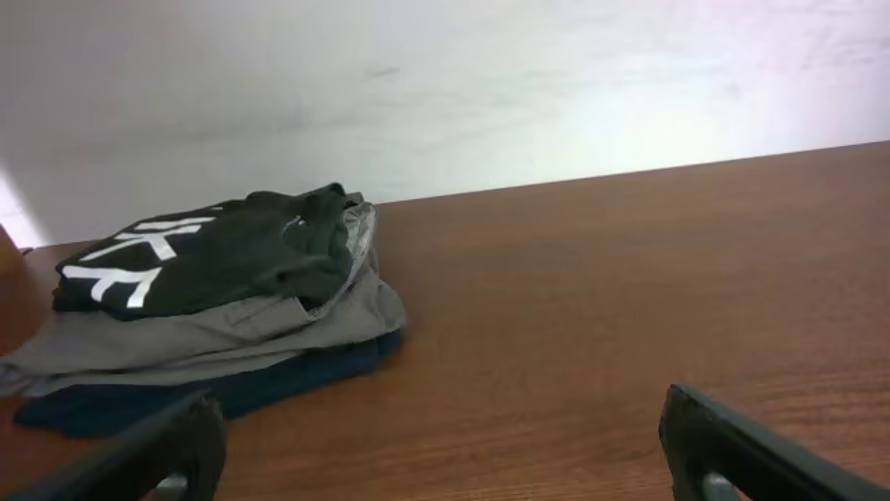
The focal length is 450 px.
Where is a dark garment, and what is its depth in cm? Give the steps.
Pixel: (212, 256)
Endpoints: (60, 262), (345, 244)
Apparent span = √((345 − 60)² + (262 − 244)²) = 286 px
True span ≈ 24.1 cm
Distance = focal length × true span / apparent span = 450 × 24.1 / 286 = 37.9 cm
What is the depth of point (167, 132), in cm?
56.2
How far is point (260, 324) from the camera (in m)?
0.307
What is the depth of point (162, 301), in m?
0.329
